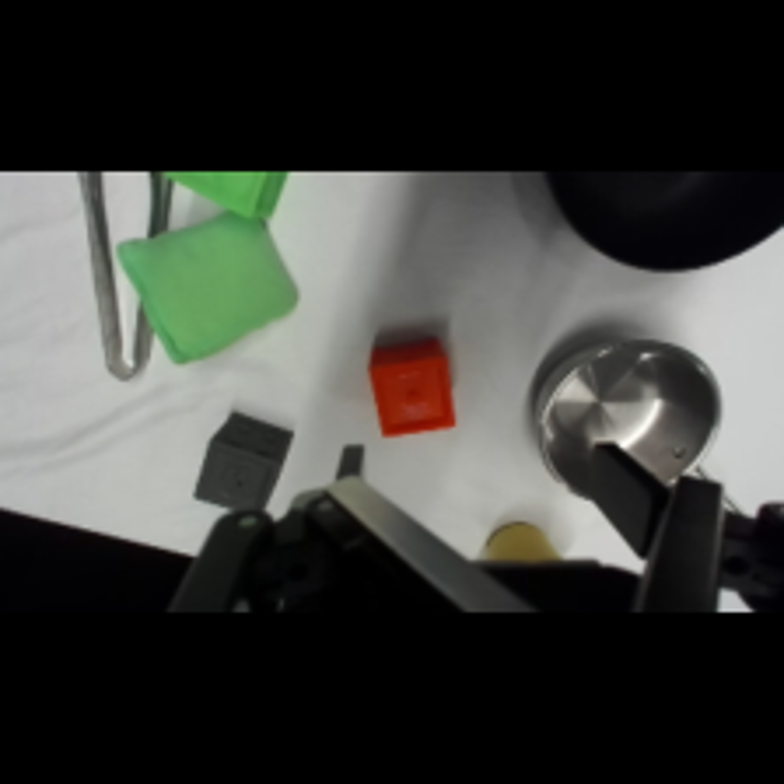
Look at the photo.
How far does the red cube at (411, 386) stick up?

It stands 2.0 inches high.

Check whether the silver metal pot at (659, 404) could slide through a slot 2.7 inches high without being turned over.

Yes

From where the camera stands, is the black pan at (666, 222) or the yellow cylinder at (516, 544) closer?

It looks like the black pan is nearer.

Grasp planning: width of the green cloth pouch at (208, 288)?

Maybe 3.8 inches.

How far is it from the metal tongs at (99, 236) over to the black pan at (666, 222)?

Approximately 16.3 inches.

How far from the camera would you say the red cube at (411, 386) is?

That's 12.1 inches.

